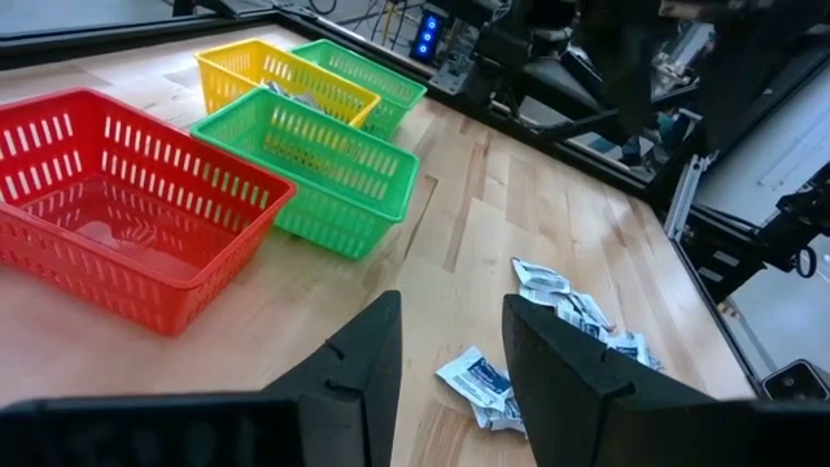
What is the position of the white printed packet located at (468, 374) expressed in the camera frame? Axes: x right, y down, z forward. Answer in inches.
[1.3, 3.7, 11.2]
